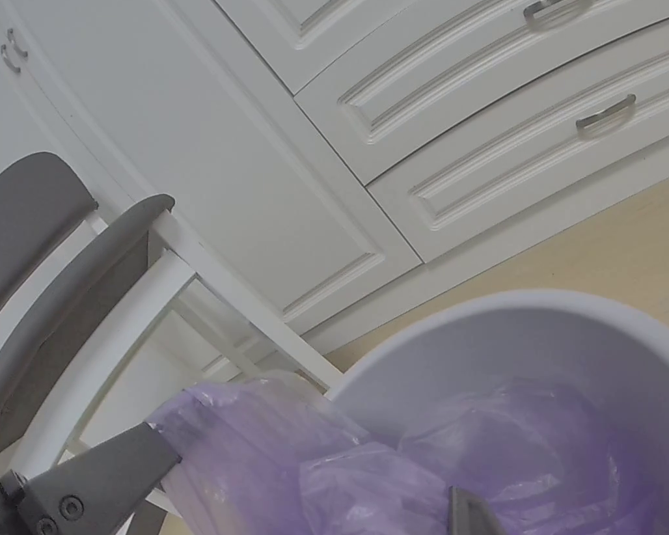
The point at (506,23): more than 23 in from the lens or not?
no
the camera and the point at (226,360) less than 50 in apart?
yes
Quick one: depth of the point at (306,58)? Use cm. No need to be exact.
49 cm
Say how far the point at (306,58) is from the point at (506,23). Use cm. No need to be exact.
29 cm
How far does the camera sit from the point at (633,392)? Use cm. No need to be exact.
9 cm
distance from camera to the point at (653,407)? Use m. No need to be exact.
0.08 m
